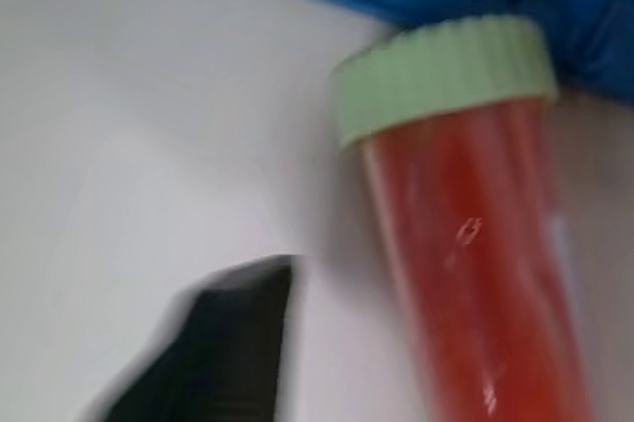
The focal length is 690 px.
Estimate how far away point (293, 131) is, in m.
0.130
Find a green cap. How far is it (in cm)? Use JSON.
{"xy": [458, 63], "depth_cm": 10.4}
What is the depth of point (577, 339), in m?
0.105
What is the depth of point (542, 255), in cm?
10.3
